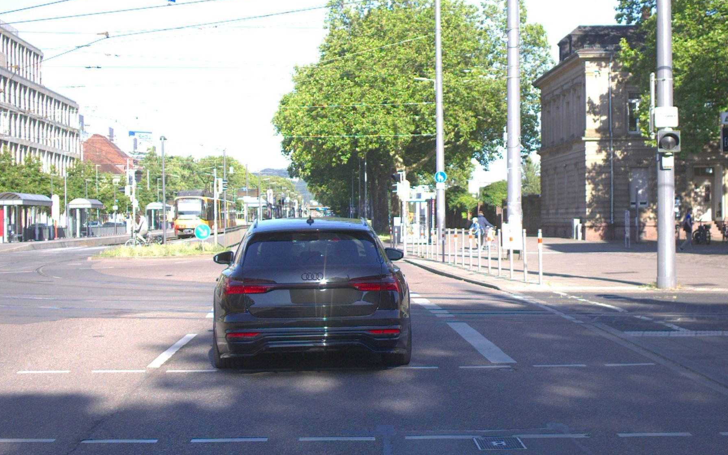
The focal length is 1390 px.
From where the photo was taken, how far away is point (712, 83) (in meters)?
61.6

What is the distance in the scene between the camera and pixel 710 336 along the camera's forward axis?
52.2 feet

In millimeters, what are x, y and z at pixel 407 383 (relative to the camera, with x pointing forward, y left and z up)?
(12073, -372, -1342)

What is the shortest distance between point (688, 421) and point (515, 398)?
5.34ft

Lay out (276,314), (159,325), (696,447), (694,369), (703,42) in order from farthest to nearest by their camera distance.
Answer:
(703,42)
(159,325)
(694,369)
(276,314)
(696,447)

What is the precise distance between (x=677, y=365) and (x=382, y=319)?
326 cm

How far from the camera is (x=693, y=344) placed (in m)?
15.0

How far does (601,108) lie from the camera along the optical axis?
7279 centimetres

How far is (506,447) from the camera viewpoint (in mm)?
8849

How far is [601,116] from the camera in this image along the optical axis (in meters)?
72.8

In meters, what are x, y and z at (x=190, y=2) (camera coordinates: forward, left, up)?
(24.81, 3.09, 3.99)

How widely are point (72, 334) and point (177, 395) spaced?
6.02m

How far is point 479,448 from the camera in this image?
8879 millimetres

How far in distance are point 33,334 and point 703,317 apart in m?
8.69

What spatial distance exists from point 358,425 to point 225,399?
173cm

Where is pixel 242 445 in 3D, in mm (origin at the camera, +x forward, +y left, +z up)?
(8982, 784, -1394)

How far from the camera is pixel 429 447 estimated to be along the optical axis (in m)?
8.82

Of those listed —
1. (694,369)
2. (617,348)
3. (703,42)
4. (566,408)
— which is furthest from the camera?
(703,42)

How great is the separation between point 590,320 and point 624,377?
588 cm

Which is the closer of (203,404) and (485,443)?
(485,443)

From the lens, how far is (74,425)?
32.7 ft

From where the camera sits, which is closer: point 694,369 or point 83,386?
point 83,386

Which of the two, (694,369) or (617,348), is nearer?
(694,369)
